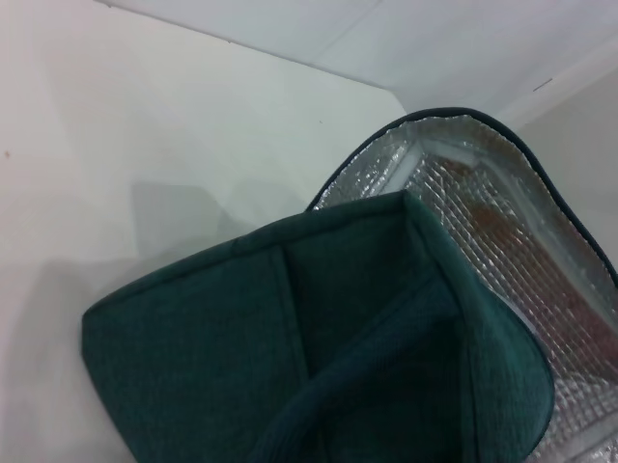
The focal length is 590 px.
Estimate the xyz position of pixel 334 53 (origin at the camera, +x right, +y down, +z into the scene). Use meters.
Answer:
(0.034, -0.194, 0.634)

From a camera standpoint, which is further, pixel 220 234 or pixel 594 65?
pixel 594 65

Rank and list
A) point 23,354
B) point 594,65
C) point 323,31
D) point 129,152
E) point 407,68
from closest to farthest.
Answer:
point 23,354, point 129,152, point 323,31, point 407,68, point 594,65

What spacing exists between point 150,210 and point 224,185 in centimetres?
7.9

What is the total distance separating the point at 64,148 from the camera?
318 mm

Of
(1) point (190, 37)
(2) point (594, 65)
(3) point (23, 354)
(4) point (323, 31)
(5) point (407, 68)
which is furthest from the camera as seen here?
(2) point (594, 65)

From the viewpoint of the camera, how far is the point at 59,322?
0.265 meters

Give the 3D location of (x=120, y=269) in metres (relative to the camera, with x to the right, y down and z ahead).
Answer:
(-0.094, 0.018, 0.306)

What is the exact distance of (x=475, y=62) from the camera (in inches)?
33.44

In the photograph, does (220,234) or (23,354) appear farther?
(220,234)

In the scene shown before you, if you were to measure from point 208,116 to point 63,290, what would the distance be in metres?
0.206

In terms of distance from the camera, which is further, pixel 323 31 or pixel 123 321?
pixel 323 31

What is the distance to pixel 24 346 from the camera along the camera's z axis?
0.247m

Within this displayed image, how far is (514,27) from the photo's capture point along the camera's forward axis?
30.85 inches

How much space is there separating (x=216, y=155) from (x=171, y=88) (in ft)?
0.188

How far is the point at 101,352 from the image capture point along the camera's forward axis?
26.3cm

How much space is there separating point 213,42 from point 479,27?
390mm

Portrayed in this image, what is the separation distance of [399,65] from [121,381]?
1.947 ft

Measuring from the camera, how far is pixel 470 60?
2.734 feet

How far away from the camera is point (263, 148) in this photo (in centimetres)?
47.9

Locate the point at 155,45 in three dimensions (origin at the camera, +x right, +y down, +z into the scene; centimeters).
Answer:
(-10.7, -13.8, 43.3)

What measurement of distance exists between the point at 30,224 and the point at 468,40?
2.106 feet

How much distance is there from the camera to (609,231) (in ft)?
4.289
